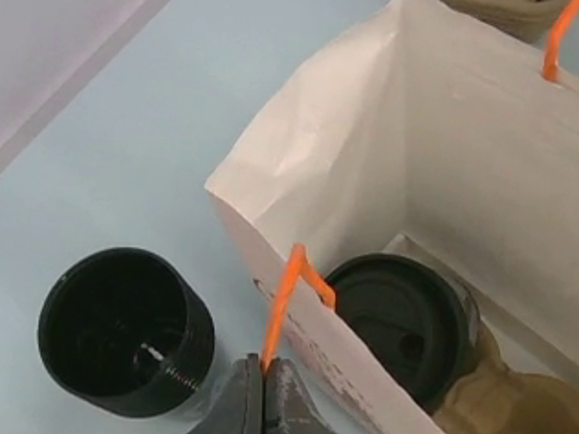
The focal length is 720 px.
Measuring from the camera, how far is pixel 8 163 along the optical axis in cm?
62.6

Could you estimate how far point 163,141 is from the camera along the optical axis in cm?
60.5

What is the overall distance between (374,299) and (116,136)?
0.328 meters

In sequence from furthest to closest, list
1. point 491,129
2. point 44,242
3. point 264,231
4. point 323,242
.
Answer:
1. point 44,242
2. point 323,242
3. point 491,129
4. point 264,231

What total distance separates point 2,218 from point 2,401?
0.522 ft

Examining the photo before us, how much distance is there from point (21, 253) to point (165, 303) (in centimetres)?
20.0

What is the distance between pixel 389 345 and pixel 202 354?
4.24 inches

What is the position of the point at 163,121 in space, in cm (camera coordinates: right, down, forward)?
(-10.7, -7.9, 61.5)

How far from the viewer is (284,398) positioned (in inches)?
4.50

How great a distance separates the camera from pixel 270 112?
10.95 inches

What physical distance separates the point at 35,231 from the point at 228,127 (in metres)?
0.181

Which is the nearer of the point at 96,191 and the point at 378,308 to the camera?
the point at 378,308

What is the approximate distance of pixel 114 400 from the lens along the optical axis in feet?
1.209

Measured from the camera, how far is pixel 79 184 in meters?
0.603

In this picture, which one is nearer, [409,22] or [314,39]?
[409,22]

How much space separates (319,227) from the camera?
338 millimetres

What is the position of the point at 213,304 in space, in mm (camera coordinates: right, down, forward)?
(-57, 66, 533)

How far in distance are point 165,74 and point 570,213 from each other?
1.344 feet

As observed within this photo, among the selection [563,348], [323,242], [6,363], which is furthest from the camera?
[6,363]

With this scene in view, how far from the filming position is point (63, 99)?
65.0 centimetres

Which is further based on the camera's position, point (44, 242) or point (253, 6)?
point (253, 6)

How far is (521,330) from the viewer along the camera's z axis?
0.439 meters

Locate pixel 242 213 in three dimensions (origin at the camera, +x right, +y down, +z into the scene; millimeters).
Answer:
(-17, -1, 264)
